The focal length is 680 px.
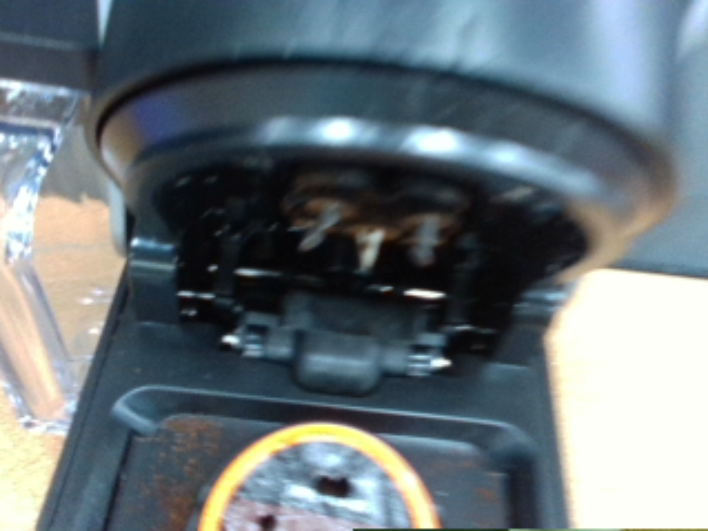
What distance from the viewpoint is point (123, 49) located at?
10.0cm

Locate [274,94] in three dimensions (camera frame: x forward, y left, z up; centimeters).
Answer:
(8.8, 1.0, 2.2)

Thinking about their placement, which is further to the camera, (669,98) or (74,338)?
(74,338)

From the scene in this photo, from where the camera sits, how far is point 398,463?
159 millimetres

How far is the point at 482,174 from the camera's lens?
92 mm

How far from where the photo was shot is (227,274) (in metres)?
0.185

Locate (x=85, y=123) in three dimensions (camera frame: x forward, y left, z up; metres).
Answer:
(0.115, 0.045, 0.024)

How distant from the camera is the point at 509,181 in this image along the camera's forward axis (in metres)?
0.093

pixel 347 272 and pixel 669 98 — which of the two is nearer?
pixel 669 98

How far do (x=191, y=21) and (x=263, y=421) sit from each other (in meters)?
0.110

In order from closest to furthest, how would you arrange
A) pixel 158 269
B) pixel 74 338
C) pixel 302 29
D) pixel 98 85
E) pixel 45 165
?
pixel 302 29, pixel 98 85, pixel 158 269, pixel 45 165, pixel 74 338

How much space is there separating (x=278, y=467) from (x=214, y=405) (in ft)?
0.084

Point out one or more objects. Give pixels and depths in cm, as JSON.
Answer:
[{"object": "raised lid", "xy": [376, 232], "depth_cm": 13.0}, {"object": "pod", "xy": [320, 483], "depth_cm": 15.5}]

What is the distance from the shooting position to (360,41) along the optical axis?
8.4 cm

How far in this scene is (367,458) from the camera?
0.159 meters

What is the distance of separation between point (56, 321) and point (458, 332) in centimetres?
13.1

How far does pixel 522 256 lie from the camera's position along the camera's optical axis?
0.525 ft

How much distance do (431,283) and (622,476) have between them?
35.0cm
